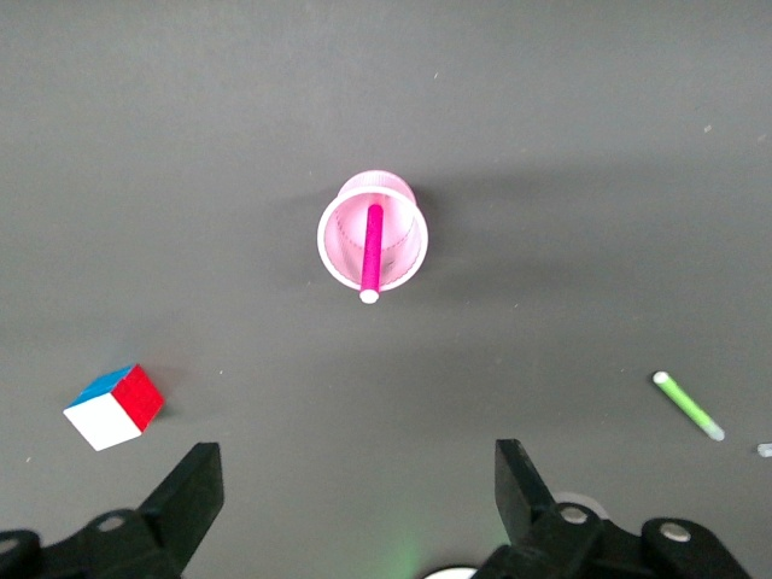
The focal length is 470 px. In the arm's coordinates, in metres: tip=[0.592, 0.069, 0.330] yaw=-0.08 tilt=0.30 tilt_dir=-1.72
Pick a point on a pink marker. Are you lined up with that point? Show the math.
Pink marker: at (373, 252)
Where the gripper would land: (382, 255)
Gap right in the image: about -0.008 m
Gap up in the image: about 0.003 m
Image right, in the arm's axes = (cos(yaw), sin(yaw)) = (cos(-0.08), sin(-0.08)) = (0.997, -0.080)
Image up, in the arm's axes = (-sin(yaw), cos(yaw)) = (0.080, 0.997)
Move = gap right * image right + gap up * image up = -0.008 * (0.997, -0.080) + 0.003 * (0.080, 0.997) = (-0.008, 0.004) m
Goal = tip + move = (0.592, 0.069) + (-0.008, 0.004) = (0.584, 0.073) m
Distance to move = sqrt((-0.008)^2 + 0.004^2) = 0.009 m
Lined up (within 0.02 m)? 0.009 < 0.02, so yes
